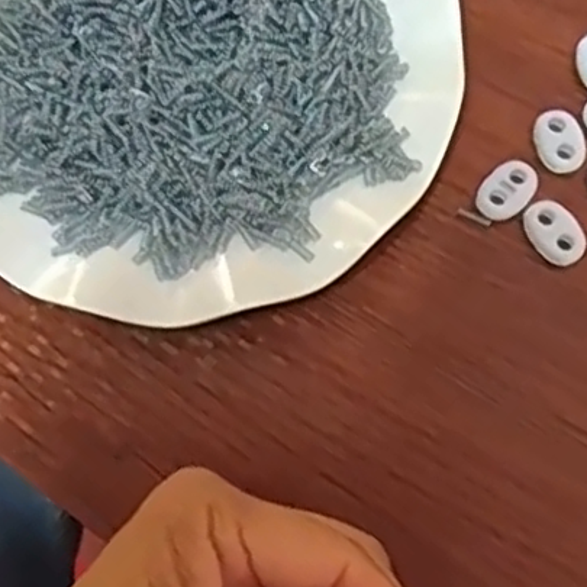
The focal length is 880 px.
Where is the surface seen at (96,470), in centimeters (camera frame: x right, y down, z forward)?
(-6.2, 5.6, 28.0)

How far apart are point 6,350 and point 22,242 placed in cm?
3.8

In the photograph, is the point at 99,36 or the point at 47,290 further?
the point at 99,36

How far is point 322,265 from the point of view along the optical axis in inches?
10.81

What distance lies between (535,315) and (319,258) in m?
0.073

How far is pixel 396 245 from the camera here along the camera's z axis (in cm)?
29.9

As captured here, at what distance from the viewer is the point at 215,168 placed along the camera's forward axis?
288mm

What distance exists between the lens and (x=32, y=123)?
0.293 m

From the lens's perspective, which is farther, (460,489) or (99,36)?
(99,36)

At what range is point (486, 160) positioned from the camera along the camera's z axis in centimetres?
29.9

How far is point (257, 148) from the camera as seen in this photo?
0.288 meters

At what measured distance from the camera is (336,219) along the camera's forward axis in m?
0.278

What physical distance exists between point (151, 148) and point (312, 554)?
145 millimetres

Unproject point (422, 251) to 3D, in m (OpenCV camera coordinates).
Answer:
(0.043, -0.014, 0.298)

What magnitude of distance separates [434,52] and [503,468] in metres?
0.136

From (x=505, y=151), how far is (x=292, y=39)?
82 millimetres

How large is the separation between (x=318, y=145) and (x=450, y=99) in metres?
0.045

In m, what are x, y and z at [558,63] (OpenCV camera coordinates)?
(0.093, -0.081, 0.310)

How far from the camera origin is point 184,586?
20.6cm

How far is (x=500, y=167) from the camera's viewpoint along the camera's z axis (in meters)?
0.296
